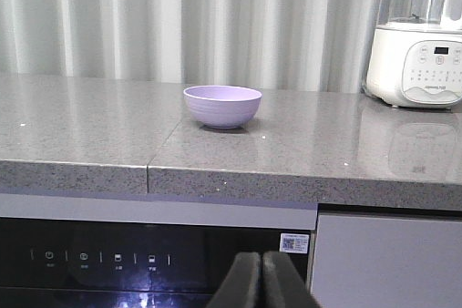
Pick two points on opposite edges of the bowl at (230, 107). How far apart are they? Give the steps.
Actual size ≈ 11.7 cm
Endpoints: (188, 107), (258, 107)
Apparent size = 258 − 188 = 70 px
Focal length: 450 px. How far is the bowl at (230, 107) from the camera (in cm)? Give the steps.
Depth = focal length × actual size / apparent size = 450 × 11.7 / 70 = 75.2 cm
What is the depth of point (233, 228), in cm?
63.3
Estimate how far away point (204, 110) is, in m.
0.738
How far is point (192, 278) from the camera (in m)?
0.660
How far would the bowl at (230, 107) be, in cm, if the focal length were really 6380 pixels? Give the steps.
Depth = focal length × actual size / apparent size = 6380 × 11.7 / 70 = 1066.4 cm
